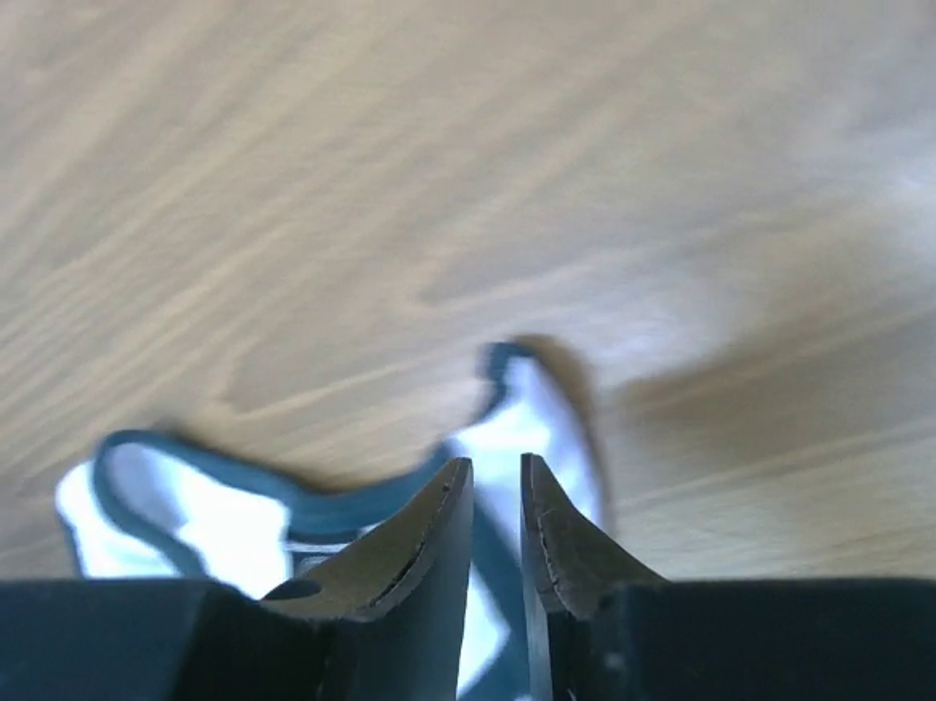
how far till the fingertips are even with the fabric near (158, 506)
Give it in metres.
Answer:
0.059 metres
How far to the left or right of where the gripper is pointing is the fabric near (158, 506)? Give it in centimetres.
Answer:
15.3 centimetres left
